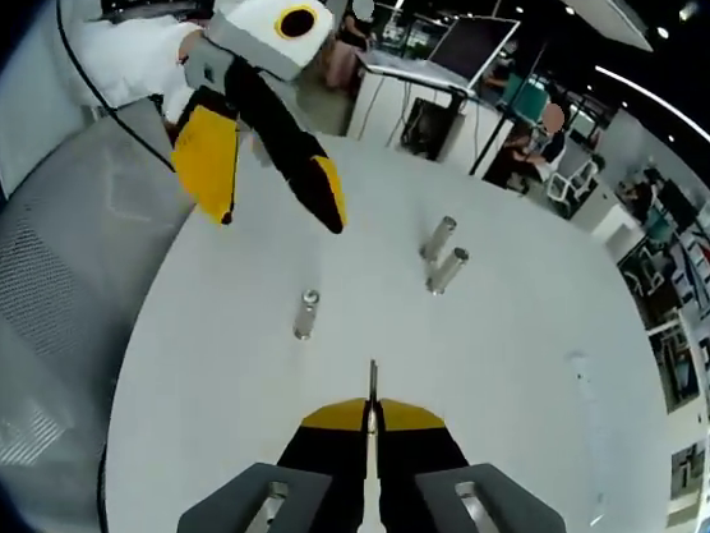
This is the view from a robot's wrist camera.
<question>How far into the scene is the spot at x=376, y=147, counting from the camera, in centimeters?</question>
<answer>53.3 centimetres or so.</answer>
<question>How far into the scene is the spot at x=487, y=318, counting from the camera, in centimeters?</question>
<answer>31.3 centimetres or so.</answer>
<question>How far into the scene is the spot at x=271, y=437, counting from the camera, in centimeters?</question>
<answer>17.8 centimetres or so.</answer>
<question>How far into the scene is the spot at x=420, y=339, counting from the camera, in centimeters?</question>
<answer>27.2 centimetres or so.</answer>
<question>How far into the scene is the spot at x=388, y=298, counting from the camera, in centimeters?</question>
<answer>29.6 centimetres or so.</answer>
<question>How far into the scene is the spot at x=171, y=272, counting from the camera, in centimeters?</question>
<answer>24.4 centimetres or so.</answer>
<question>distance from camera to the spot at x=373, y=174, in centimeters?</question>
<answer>The spot at x=373, y=174 sits about 45.5 centimetres away.</answer>
